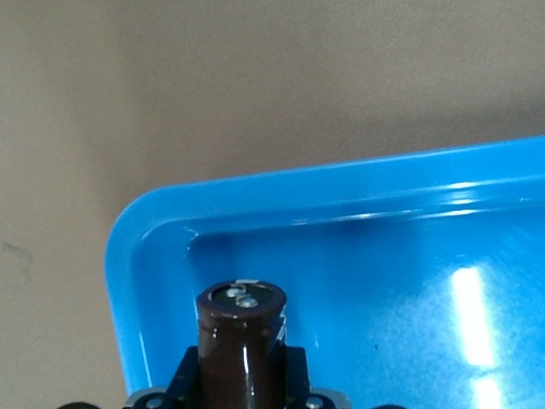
Depth check: which is nearer the camera, the point at [14, 310] or the electrolytic capacitor located at [239, 380]? Tell me briefly.
The electrolytic capacitor located at [239, 380] sits closer.
Range to the point at [234, 402]? Tell me briefly.
Close to 12.7 cm.
distance from camera to the point at [472, 368]? Tell me briefly.
Maybe 16.5 cm.
distance camera the point at [212, 164]
Tell me briefly.
Depth: 18.6 cm.
Depth to the point at [327, 236], please. Tell me briefly.
Depth: 17.3 cm.
Find the depth of the point at [460, 266]. Tell me briefly.
It's 16.2 cm away.
